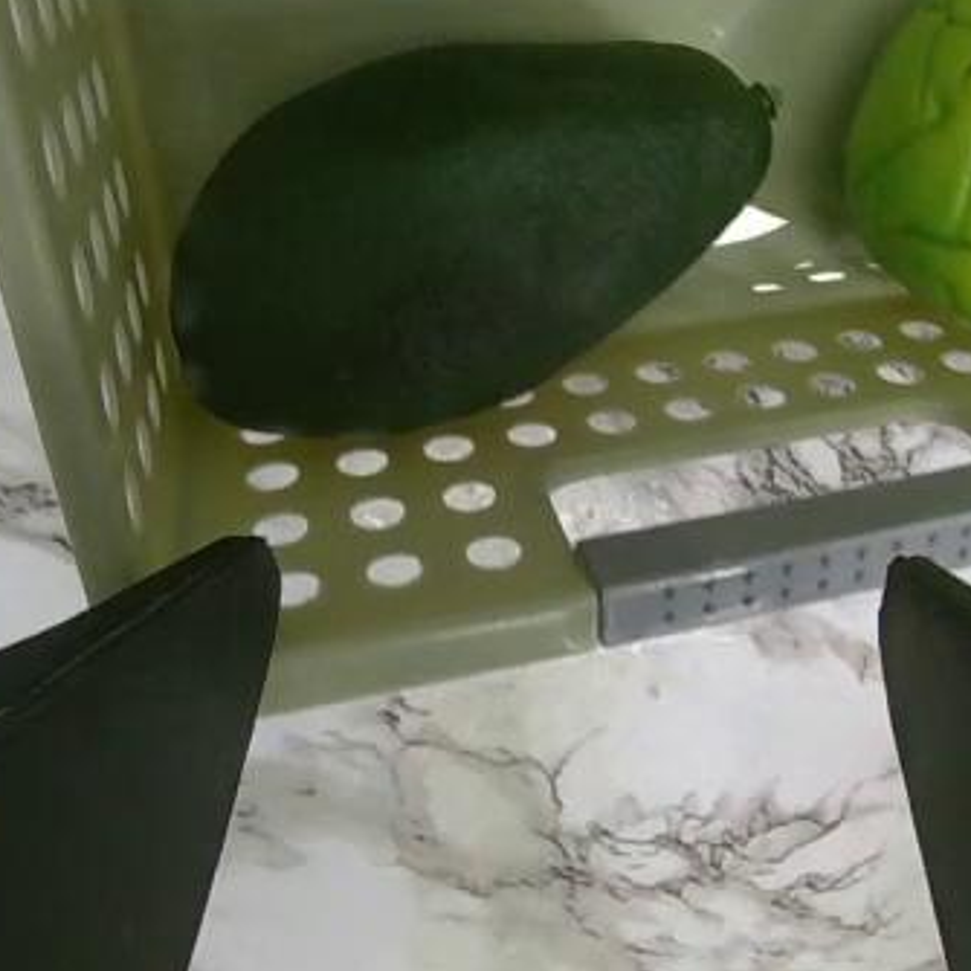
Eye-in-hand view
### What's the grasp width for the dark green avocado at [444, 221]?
5.4 cm.

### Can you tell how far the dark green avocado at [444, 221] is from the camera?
15.7 cm.

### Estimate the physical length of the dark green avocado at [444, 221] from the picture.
8.0 cm.

